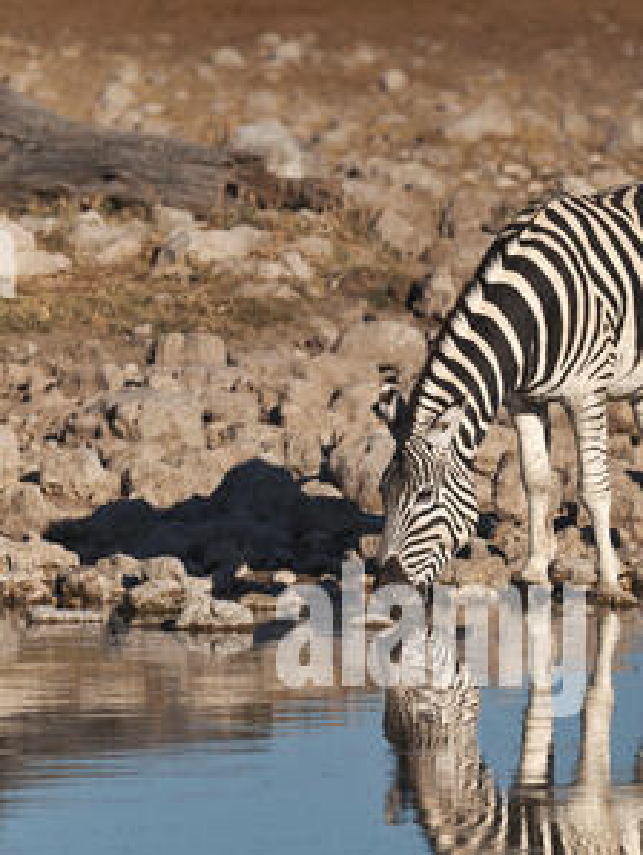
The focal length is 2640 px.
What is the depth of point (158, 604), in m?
15.688
